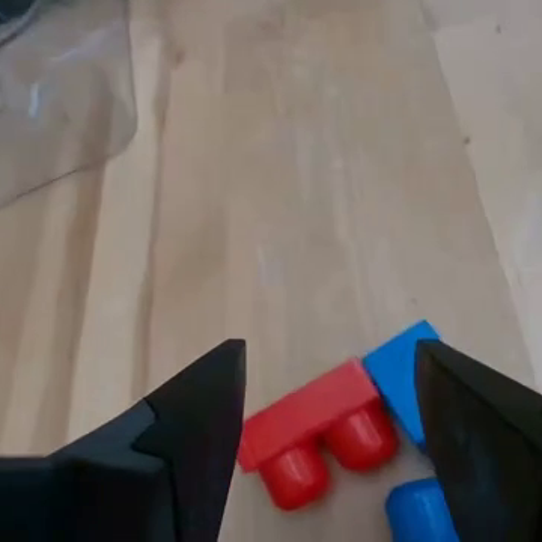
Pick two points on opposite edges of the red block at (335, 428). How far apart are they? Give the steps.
Actual size ≈ 5.6 cm
Opposite edges: (259, 471), (381, 403)
Apparent size = √((381 − 259)² + (471 − 403)²) = 140 px
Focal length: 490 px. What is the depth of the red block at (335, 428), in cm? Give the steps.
Depth = focal length × actual size / apparent size = 490 × 5.6 / 140 = 19.6 cm
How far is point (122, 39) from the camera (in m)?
0.42
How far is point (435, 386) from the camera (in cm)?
9.2
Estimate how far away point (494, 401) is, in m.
0.07
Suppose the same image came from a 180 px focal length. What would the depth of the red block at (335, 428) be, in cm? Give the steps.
Depth = focal length × actual size / apparent size = 180 × 5.6 / 140 = 7.2 cm
